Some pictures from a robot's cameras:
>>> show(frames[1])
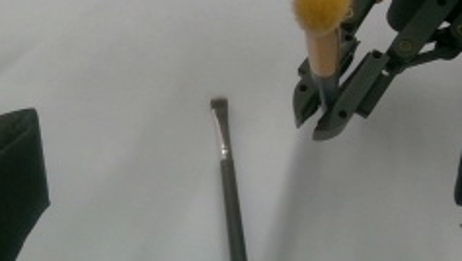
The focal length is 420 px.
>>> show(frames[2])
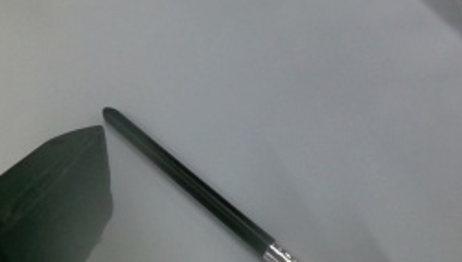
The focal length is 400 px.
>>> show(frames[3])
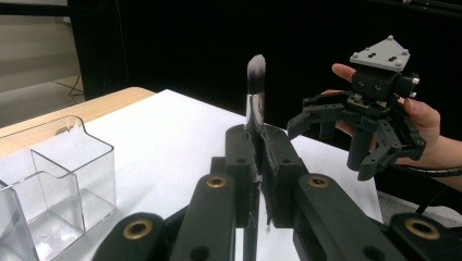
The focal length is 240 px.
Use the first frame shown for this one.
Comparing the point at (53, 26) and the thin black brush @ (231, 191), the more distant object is the point at (53, 26).
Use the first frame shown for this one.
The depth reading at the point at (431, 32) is 16.3 cm.
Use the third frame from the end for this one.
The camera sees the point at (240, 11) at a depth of 35.6 cm.
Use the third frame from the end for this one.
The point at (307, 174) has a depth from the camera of 25.4 cm.
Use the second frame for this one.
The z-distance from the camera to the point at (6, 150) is 19.1 cm.
